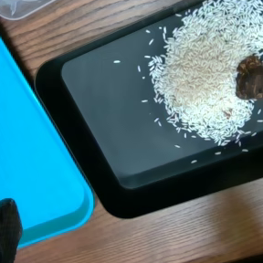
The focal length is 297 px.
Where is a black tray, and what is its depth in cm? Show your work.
Position in the image: (99, 89)
Edge pixels: (173, 5), (249, 181)
Apparent size = sqrt((249 - 173)^2 + (181 - 5)^2) = 192 px
Physical size ≈ 19.6 cm
Distance = focal length * physical size / apparent size = 297 * 19.6 / 192 = 30.3 cm
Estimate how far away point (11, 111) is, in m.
0.326
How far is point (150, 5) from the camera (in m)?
0.284
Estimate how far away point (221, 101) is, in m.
0.306
